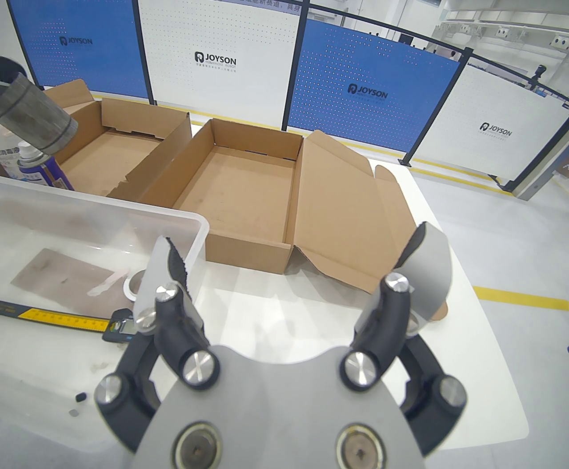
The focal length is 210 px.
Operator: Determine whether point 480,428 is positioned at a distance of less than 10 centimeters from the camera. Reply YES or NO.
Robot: NO
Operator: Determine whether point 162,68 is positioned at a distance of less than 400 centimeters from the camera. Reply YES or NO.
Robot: YES
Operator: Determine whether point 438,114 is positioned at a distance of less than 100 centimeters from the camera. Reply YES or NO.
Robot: NO
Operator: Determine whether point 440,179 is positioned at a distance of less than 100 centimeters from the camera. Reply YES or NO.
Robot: NO
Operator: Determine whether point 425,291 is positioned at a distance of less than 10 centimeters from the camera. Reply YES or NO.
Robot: YES
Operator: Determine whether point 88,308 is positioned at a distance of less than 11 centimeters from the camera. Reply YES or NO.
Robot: NO
